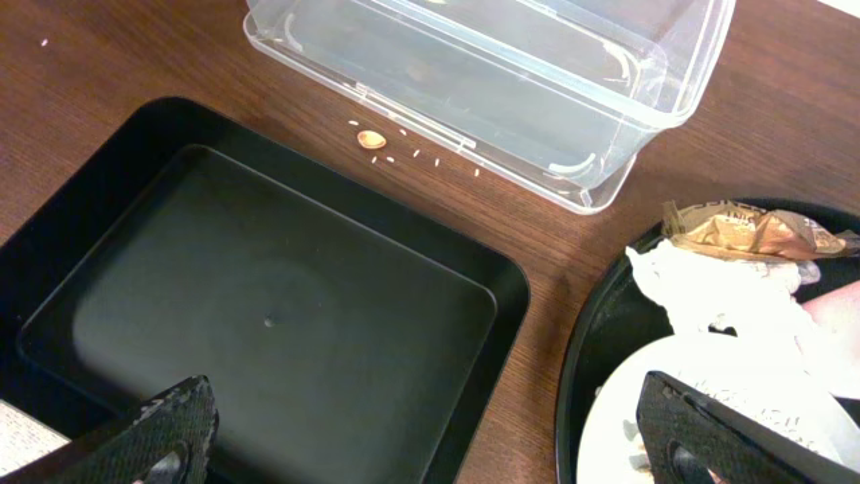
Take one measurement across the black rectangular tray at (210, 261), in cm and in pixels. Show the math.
Physical span ≈ 27.2 cm
Edge pixels: (31, 220), (471, 436)
Apparent span = √((471 − 31)² + (436 − 220)²) = 490 px
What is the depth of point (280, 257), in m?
0.285
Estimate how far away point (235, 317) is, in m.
0.269
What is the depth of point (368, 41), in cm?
29.5
